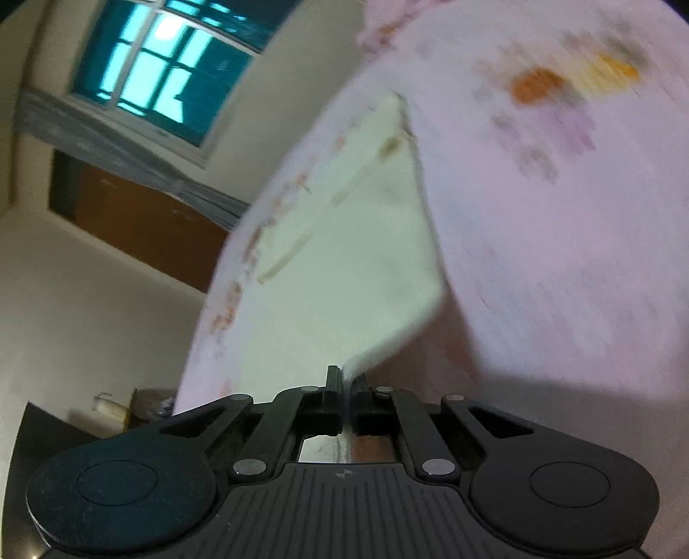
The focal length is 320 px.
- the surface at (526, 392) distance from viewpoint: 15 centimeters
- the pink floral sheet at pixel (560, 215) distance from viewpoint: 17 centimeters
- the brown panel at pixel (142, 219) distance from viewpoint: 227 centimeters
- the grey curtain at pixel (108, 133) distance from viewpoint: 162 centimeters
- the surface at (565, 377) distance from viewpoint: 13 centimeters
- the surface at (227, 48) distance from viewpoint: 145 centimeters
